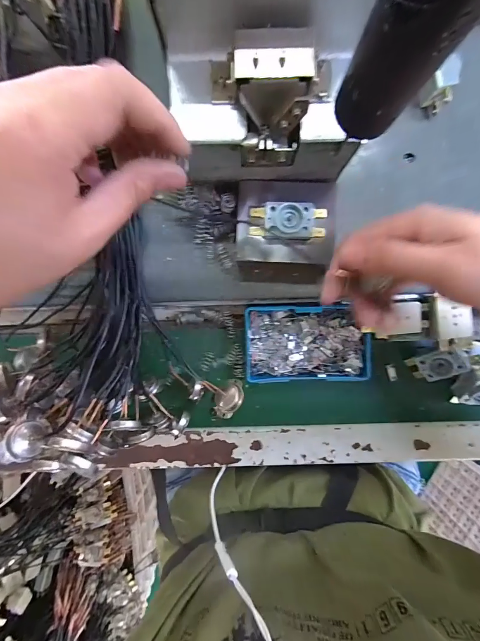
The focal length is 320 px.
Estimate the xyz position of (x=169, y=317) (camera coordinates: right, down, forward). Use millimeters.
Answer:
(-71, -3, 323)

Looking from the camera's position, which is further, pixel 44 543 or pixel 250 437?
pixel 44 543

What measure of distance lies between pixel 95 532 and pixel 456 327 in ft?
2.237

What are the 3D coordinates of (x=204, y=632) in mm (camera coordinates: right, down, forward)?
(-22, 192, 198)

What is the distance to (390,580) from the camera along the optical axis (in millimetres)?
239

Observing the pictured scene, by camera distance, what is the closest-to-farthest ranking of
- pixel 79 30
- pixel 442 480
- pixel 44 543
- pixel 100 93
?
1. pixel 100 93
2. pixel 79 30
3. pixel 44 543
4. pixel 442 480

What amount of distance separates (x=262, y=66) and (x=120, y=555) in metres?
0.836

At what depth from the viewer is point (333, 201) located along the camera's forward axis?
264 mm

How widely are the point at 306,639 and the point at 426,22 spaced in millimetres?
319

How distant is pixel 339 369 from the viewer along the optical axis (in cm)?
30.6

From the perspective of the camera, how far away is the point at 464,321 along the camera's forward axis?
0.905 ft

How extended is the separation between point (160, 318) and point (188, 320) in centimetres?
3.0

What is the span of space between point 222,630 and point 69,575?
550 millimetres

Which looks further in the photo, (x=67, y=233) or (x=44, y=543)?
(x=44, y=543)

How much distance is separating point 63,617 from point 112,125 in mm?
768

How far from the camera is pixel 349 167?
28.7cm

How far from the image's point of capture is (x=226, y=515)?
12.80 inches

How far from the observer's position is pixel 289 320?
0.310m

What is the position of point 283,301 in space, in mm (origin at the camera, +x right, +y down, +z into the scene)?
(41, -18, 300)

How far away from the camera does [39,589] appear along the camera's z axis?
1.973 ft

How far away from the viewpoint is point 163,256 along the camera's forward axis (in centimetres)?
28.9

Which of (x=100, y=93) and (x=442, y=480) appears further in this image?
(x=442, y=480)

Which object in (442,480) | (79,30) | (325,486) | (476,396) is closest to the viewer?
(79,30)
